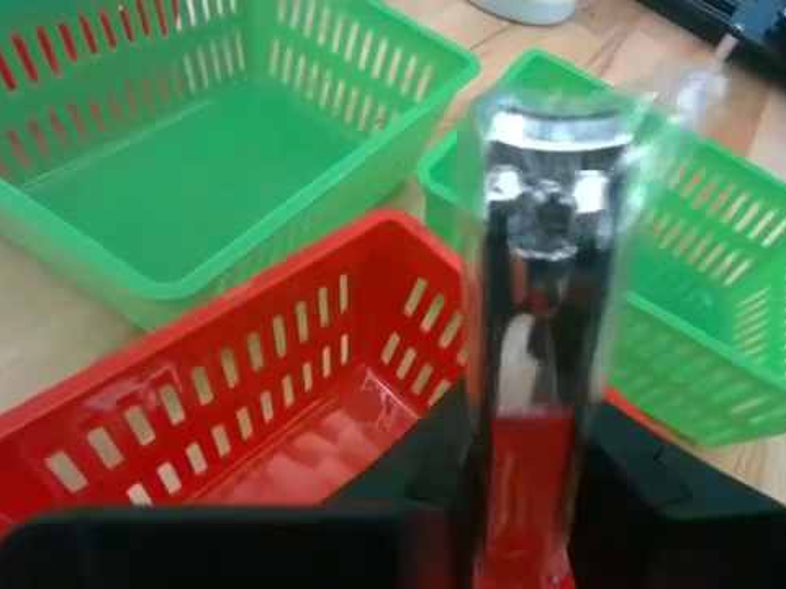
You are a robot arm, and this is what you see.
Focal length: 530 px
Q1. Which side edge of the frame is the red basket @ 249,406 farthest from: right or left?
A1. right

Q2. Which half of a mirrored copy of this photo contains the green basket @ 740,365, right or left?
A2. left

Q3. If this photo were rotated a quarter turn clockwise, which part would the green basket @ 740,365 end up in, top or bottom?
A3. bottom

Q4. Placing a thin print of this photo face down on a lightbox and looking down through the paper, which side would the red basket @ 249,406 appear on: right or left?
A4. right

